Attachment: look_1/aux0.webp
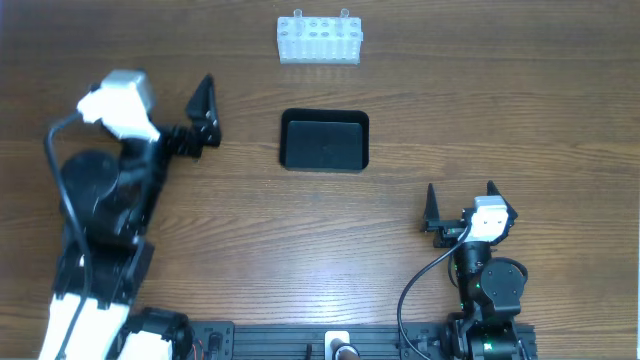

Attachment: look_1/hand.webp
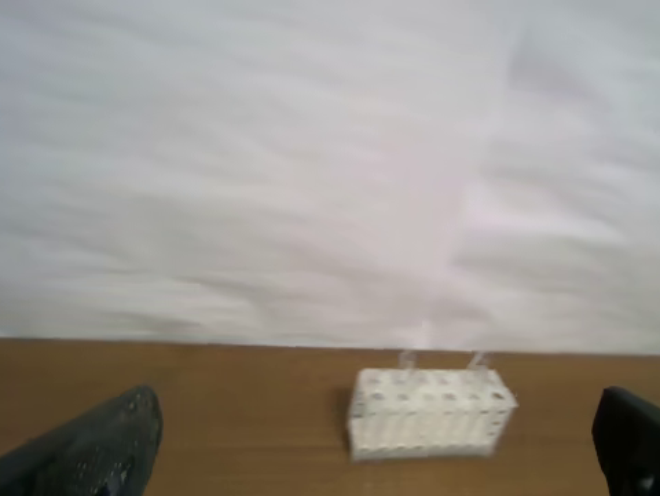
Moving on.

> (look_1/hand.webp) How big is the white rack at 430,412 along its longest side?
About 18.8 cm.
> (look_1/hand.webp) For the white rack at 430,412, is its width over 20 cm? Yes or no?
No.
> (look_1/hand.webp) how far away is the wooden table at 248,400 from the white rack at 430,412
About 23.1 cm.
